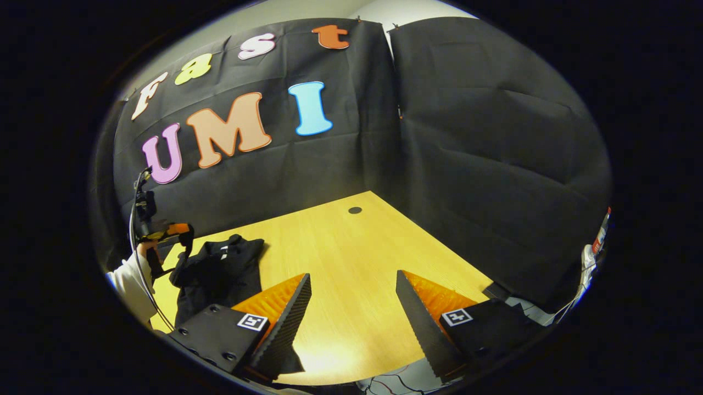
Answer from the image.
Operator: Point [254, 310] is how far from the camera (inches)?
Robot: 3.4 inches
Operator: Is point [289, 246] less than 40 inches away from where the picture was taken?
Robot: yes
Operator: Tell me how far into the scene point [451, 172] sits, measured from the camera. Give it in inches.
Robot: 28.0 inches
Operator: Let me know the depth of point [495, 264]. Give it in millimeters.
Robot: 611 millimeters
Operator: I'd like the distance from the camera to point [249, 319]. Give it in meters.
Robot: 0.068 meters
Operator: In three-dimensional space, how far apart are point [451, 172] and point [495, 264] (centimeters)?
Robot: 55.2 centimeters
